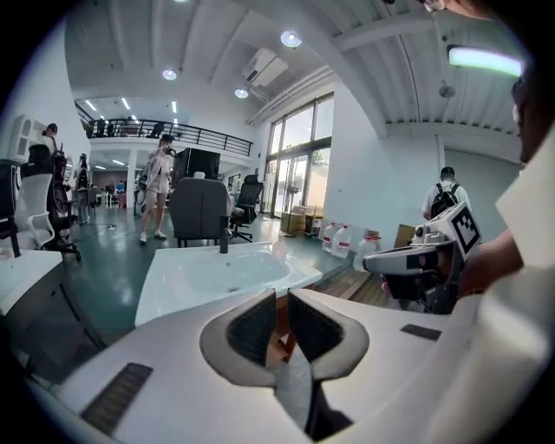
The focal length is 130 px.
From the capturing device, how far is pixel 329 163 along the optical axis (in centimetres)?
295.4

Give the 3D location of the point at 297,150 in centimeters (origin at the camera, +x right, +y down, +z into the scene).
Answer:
(63.9, -244.8, 416.2)

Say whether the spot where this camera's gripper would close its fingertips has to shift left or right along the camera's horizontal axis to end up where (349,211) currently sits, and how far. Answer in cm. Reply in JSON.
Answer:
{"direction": "right", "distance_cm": 150.9}

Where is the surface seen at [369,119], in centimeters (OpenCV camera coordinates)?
(150.1, -168.6, 156.5)

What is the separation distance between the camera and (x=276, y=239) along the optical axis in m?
2.583

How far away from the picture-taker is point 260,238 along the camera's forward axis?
2477 mm

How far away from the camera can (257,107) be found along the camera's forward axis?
5.538m

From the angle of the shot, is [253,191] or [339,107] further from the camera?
[339,107]

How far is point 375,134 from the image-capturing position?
6.700 feet

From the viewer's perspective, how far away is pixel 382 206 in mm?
2078

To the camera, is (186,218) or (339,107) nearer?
(186,218)

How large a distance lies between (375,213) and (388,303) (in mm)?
1638

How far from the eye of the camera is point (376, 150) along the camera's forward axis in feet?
6.806

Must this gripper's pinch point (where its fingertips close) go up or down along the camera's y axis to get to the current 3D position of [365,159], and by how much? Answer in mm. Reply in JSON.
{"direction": "up", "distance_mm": 1352}

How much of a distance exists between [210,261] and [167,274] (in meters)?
0.187

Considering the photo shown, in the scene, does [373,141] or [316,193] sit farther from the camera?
[316,193]

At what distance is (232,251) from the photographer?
0.631 m

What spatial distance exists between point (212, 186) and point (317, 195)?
3.286 metres

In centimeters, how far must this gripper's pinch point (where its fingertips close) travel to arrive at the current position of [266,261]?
52.3

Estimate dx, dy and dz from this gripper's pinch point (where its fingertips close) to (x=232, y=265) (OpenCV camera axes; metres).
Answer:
(-0.216, 0.149, 0.457)

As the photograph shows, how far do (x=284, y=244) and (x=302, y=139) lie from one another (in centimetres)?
458.4

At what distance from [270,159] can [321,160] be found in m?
2.625

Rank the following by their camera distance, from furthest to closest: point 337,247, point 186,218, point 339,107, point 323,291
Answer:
point 339,107
point 337,247
point 323,291
point 186,218

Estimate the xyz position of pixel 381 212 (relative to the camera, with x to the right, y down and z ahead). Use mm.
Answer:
(1944, -164, 2092)

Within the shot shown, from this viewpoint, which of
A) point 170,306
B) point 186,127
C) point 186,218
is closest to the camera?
point 170,306

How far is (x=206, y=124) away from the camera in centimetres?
469.4

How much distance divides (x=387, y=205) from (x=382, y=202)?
0.106m
